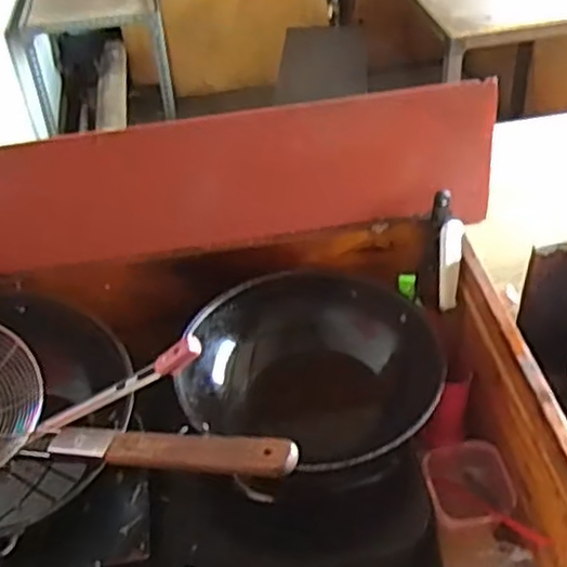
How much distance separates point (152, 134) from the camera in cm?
122.2

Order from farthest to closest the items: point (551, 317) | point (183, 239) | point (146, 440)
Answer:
point (183, 239) → point (551, 317) → point (146, 440)

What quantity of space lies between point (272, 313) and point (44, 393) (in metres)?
0.298

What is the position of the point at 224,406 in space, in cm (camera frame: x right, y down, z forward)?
(-7.3, 15.2, 91.9)

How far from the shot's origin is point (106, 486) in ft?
2.780

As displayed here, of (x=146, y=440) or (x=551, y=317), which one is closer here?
(x=146, y=440)

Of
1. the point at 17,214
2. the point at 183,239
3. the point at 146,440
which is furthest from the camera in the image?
the point at 183,239

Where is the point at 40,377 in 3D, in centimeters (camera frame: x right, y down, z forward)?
(-30.1, 11.6, 92.3)

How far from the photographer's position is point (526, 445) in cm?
83.0

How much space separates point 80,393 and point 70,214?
0.465 metres

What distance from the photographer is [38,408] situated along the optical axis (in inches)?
34.70

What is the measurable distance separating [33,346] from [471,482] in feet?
1.925

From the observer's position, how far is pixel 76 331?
3.021 ft

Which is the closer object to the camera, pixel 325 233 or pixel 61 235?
pixel 325 233

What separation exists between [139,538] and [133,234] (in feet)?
2.127

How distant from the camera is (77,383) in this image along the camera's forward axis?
90.4 cm

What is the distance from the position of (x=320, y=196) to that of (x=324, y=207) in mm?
20

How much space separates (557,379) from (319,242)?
1.206 ft

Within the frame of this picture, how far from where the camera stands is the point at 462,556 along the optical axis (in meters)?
0.906

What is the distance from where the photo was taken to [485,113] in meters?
0.971

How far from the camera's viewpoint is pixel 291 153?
119.5 cm

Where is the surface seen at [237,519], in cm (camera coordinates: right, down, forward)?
(-5.4, 27.7, 87.1)

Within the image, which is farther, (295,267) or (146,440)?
(295,267)
